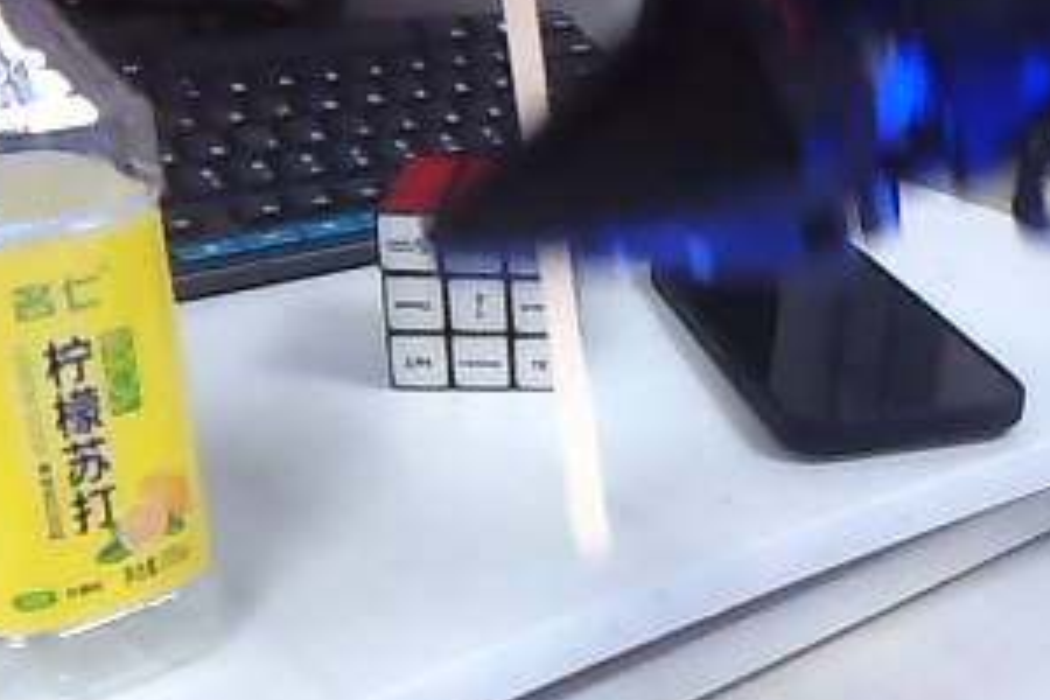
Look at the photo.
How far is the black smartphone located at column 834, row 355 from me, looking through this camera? 0.506 m.
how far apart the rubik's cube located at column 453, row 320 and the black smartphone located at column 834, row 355 0.120 m.
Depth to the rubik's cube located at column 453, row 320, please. 0.485 m.
